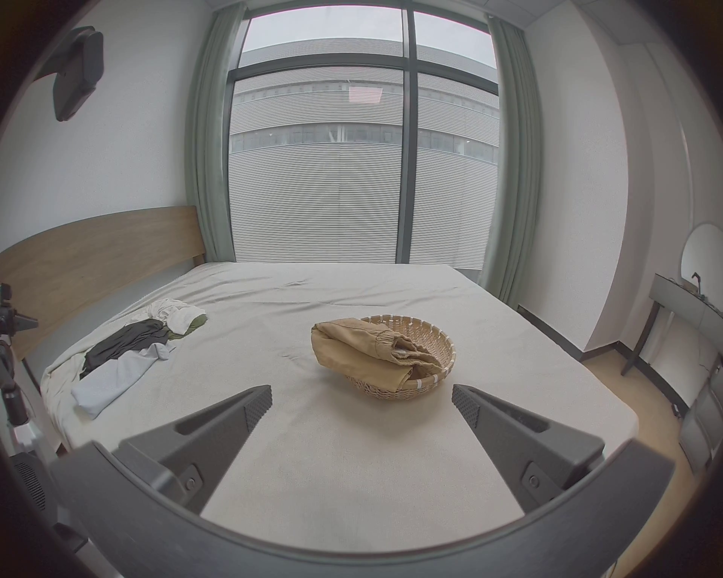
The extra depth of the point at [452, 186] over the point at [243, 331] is 28 inches.
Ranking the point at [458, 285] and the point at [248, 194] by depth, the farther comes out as the point at [248, 194].
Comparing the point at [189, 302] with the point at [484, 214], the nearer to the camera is the point at [189, 302].
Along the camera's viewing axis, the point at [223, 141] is 43 inches out.
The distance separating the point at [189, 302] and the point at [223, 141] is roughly 51 inches.
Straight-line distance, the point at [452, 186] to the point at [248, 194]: 62 inches.
